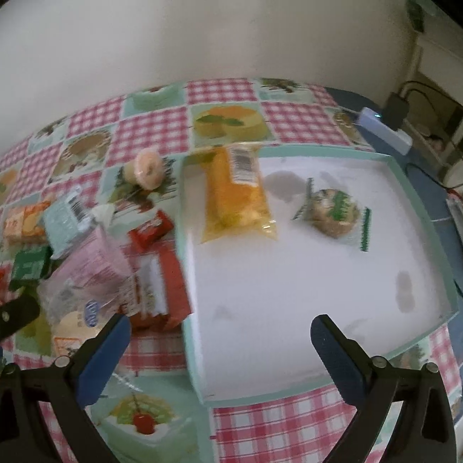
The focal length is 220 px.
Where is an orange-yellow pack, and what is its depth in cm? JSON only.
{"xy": [237, 192], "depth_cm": 17.5}
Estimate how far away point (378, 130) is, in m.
0.283
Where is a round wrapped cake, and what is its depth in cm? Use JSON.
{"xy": [335, 212], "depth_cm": 18.9}
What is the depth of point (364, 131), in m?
0.294
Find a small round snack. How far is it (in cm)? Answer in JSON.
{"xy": [146, 169], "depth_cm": 21.8}
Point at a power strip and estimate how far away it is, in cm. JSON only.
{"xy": [383, 128], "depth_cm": 27.1}
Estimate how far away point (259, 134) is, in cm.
27.6
